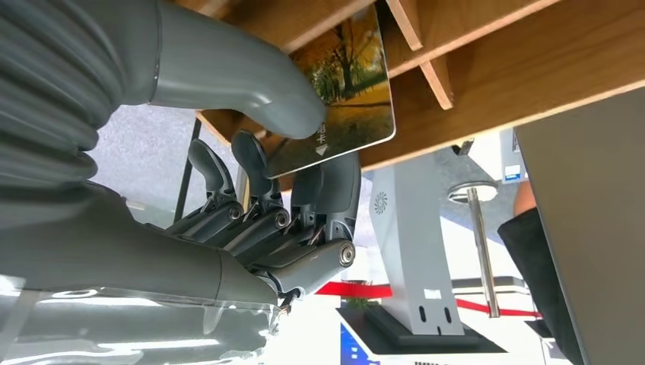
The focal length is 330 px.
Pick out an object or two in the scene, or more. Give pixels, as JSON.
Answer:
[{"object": "card", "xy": [351, 84]}, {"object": "holder", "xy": [486, 69]}]

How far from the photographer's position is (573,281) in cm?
15.0

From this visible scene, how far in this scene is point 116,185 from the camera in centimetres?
255.7

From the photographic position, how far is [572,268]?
153 millimetres

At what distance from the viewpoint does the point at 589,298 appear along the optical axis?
14.3 cm
